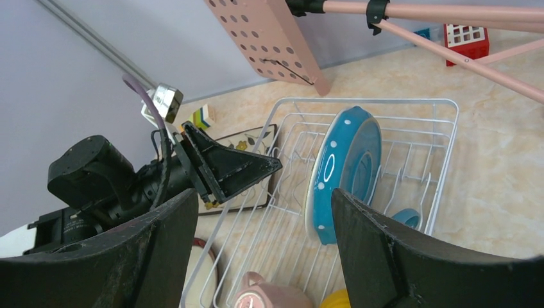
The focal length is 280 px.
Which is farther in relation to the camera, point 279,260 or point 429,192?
point 279,260

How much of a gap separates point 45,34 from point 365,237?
3.136 ft

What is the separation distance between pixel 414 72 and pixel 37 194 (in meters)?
0.924

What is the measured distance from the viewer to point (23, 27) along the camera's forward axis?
687mm

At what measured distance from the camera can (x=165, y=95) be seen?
1.090ft

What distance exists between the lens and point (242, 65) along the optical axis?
0.808 meters

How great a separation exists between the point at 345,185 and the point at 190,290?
0.408 meters

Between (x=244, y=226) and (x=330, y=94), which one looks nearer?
(x=244, y=226)

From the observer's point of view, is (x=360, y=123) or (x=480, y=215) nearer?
(x=360, y=123)

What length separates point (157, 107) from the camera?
331 millimetres

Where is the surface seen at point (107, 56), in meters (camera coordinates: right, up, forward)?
(-0.507, 0.307, 0.844)

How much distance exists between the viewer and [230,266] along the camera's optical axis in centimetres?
54.6

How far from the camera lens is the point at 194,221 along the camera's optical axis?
0.139 meters

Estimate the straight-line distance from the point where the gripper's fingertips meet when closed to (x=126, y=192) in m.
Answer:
0.220

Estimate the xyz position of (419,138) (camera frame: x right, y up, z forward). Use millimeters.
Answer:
(256, 30, 481)

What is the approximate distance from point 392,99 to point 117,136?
791 millimetres

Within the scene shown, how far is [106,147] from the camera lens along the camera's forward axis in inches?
11.15

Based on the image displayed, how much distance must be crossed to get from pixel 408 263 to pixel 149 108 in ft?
1.010

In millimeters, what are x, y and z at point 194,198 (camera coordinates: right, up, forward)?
(-39, -22, 141)

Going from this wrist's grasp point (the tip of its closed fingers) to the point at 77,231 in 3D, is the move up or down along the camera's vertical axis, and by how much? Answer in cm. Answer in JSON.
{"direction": "down", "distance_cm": 6.3}

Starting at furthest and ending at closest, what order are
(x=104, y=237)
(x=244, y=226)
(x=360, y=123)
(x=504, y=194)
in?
1. (x=244, y=226)
2. (x=504, y=194)
3. (x=360, y=123)
4. (x=104, y=237)

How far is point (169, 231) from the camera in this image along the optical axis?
4.08 inches

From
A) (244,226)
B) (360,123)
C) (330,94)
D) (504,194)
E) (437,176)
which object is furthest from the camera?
(330,94)

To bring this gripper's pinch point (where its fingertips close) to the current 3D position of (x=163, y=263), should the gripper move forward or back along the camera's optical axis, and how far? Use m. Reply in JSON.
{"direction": "back", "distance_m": 0.049}

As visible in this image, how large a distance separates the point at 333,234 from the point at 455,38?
0.444 metres

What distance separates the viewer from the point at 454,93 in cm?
49.0

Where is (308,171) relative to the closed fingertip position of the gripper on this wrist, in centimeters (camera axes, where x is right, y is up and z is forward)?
(7.7, -1.1, 41.6)
